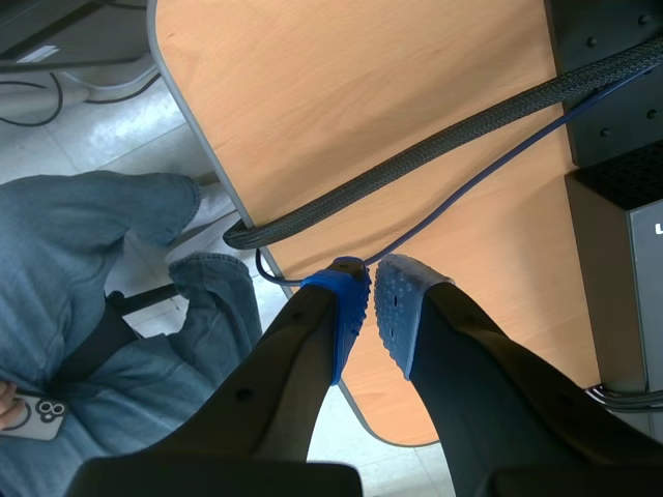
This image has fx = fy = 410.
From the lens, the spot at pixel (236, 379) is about 6.9 cm away.
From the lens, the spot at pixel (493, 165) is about 29.4 cm away.
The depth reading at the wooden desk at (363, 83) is 27.6 cm.
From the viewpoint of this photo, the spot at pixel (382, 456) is 145.8 cm away.
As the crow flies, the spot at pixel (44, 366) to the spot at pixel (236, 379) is 78.3 cm.
